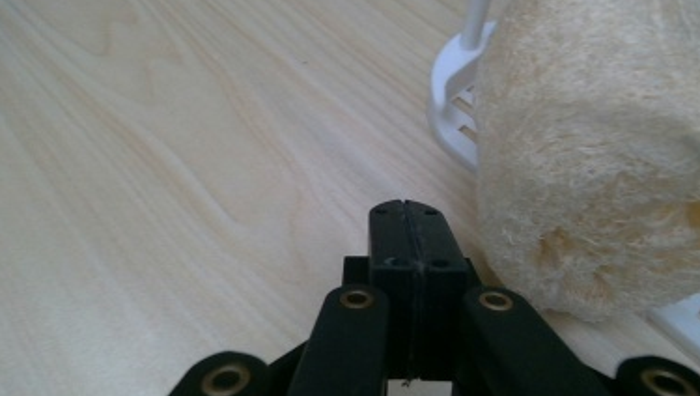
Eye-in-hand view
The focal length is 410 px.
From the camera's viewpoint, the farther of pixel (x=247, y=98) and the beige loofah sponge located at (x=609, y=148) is pixel (x=247, y=98).
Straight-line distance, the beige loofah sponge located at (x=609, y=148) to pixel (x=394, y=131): 8.8 cm.
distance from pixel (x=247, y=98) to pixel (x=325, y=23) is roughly 5.4 cm
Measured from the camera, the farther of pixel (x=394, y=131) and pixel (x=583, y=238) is pixel (x=394, y=131).
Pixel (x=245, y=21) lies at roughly 19.4 cm from the camera.
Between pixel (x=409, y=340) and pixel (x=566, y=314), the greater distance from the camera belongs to pixel (x=566, y=314).
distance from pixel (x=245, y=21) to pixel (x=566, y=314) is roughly 18.2 cm
